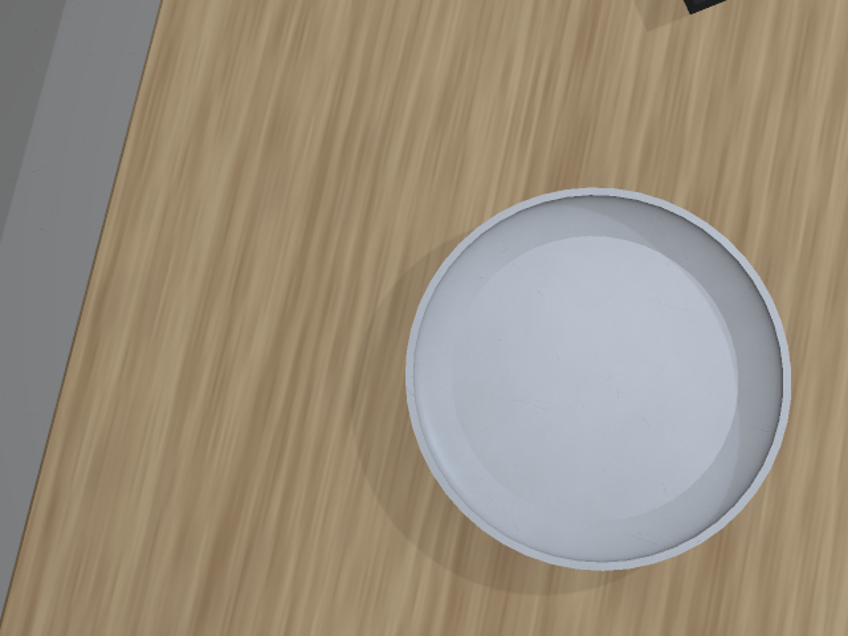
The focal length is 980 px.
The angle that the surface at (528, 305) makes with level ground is 0 deg.
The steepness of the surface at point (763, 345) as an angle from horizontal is 28 deg.
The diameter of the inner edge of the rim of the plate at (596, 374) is 14 centimetres.
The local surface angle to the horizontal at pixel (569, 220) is 20 deg.
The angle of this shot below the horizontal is 82 deg.
